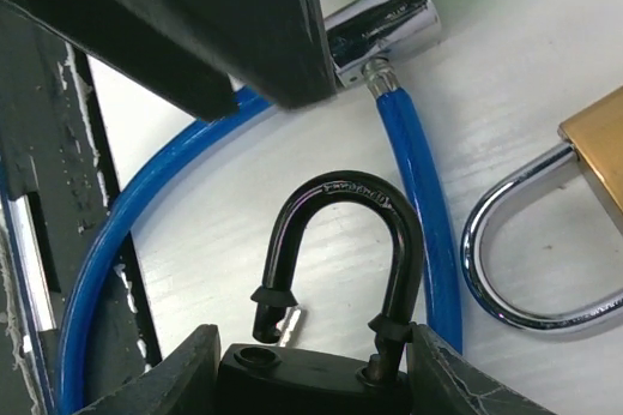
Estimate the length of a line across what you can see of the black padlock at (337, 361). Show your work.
True size ≈ 4.5 cm
Endpoints: (227, 352), (398, 366)
Size in pixels = √((398 − 227)² + (366 − 352)²) = 172 px
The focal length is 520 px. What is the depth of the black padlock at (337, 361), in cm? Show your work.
Distance from the camera = focal length × true size / size in pixels = 520 × 4.5 / 172 = 13.6 cm
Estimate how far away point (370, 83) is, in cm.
18.3
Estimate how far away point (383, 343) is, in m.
0.137
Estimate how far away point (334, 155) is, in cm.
20.1
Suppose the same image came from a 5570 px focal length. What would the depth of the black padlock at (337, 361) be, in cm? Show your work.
Distance from the camera = focal length × true size / size in pixels = 5570 × 4.5 / 172 = 145.7 cm
